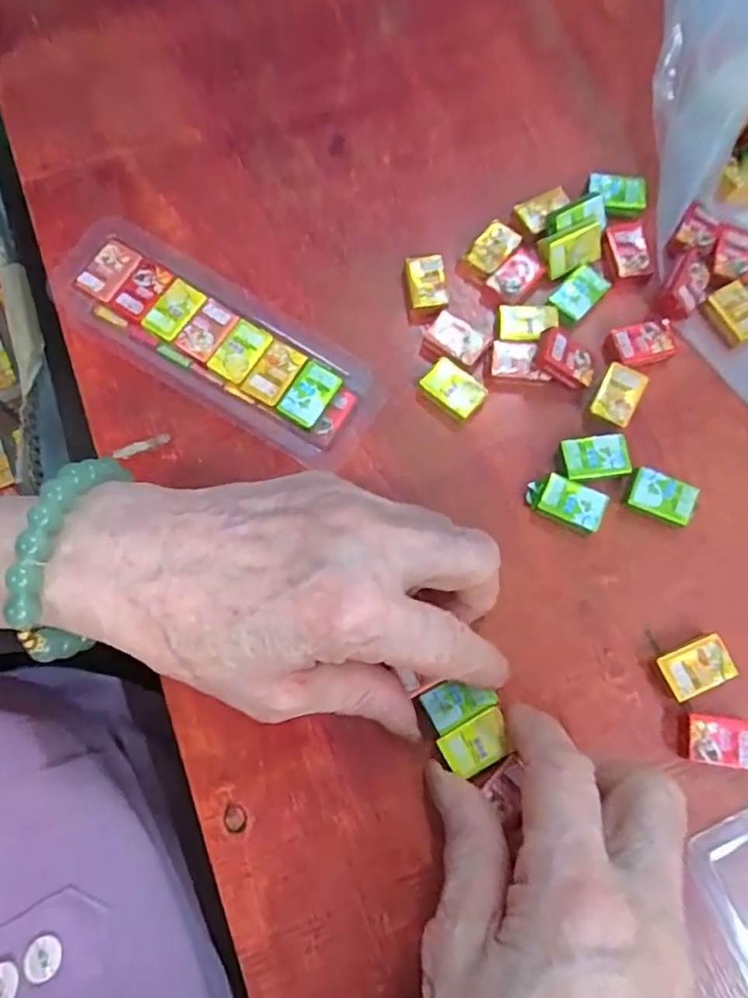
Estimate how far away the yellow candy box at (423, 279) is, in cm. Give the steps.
Endpoints: (422, 256), (430, 311)
True span ≈ 2.5 cm
Span in the image = √((430 − 422)² + (311 − 256)²) = 56 px
Focal length ≈ 620 px
Distance from the camera = focal length × true span / span in the image = 620 × 2.5 / 56 = 27.7 cm
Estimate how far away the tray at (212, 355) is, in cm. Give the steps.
Endpoints: (69, 253), (361, 429)
True span ≈ 14.4 cm
Span in the image = √((361 − 69)² + (429 − 253)²) = 341 px
Distance from the camera = focal length × true span / span in the image = 620 × 14.4 / 341 = 26.2 cm
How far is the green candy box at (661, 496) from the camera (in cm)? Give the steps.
Endpoints: (629, 483), (695, 509)
True span ≈ 2.8 cm
Span in the image = √((695 − 629)² + (509 − 483)²) = 71 px
Distance from the camera = focal length × true span / span in the image = 620 × 2.8 / 71 = 24.5 cm
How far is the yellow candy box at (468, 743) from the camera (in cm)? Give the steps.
Endpoints: (443, 759), (505, 722)
True span ≈ 2.6 cm
Span in the image = √((505 − 443)² + (759 − 722)²) = 72 px
Distance from the camera = focal length × true span / span in the image = 620 × 2.6 / 72 = 22.4 cm
